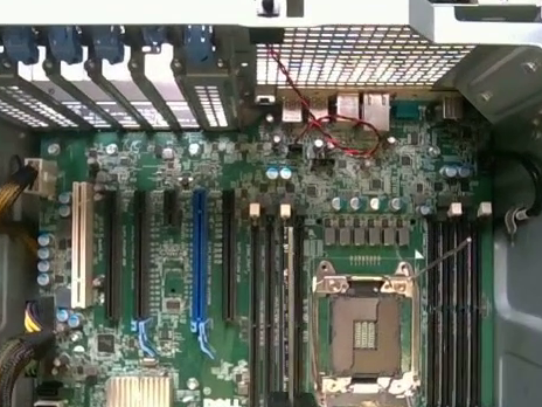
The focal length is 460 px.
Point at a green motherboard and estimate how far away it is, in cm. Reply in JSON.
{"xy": [262, 261], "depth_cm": 32.4}
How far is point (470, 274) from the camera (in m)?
0.322
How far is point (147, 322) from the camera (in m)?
0.317
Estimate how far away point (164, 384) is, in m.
0.317
